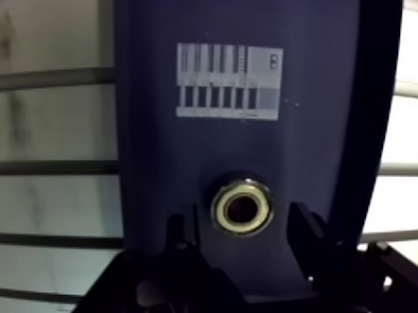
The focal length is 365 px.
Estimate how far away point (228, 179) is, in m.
0.18
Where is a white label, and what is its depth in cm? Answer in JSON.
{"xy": [229, 79], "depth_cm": 16.6}
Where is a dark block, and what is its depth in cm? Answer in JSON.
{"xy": [159, 123], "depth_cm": 17.6}
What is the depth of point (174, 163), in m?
0.18
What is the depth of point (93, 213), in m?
0.20
